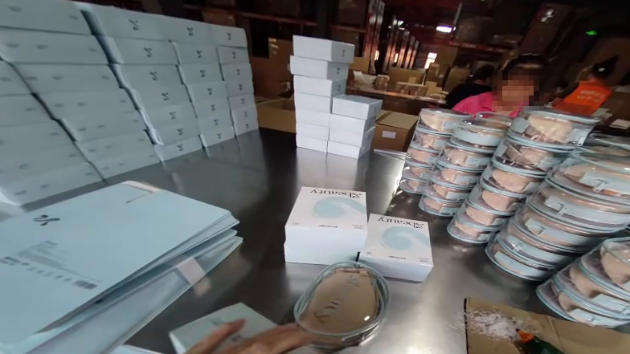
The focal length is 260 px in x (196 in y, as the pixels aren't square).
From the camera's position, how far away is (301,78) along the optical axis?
1.018 m

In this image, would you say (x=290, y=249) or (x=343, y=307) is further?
(x=290, y=249)

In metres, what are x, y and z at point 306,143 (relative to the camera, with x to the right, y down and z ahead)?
(-0.026, -0.181, 1.188)

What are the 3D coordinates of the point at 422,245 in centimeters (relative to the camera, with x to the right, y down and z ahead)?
(20.8, 17.4, 45.1)

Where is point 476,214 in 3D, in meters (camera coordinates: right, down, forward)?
(0.368, 0.106, 0.522)

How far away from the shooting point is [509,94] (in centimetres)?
115.9

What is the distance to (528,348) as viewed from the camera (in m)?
0.268

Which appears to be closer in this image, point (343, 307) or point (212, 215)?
point (343, 307)

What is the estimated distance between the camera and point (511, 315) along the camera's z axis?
1.105 ft

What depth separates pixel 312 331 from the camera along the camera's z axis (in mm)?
298

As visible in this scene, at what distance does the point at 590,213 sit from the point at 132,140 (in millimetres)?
1123

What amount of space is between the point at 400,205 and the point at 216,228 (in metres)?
0.612

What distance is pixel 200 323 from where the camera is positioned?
23.5 centimetres

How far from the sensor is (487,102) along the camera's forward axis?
3.960ft

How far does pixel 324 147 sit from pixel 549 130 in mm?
843

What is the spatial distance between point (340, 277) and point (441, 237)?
45.2cm

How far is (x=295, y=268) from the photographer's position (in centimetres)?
49.1

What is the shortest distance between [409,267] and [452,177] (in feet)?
1.149

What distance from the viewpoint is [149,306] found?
1.272 feet

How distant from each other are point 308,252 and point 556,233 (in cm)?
45.6
